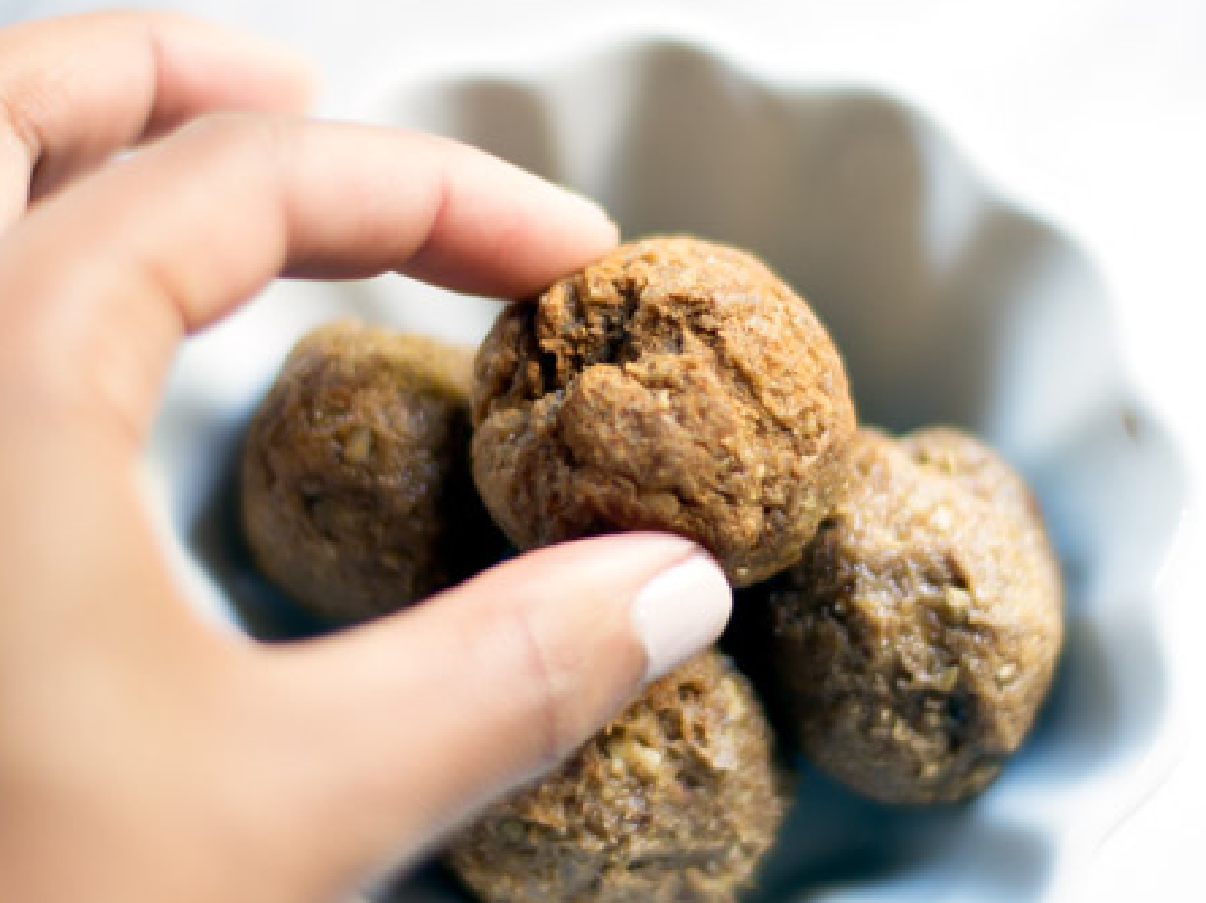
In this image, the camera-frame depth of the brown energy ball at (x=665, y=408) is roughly 23.6 cm.
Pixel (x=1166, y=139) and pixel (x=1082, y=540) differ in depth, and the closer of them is pixel (x=1082, y=540).
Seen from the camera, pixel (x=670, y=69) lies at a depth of 27.9 cm.
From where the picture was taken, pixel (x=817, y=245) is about 29.5 cm away.
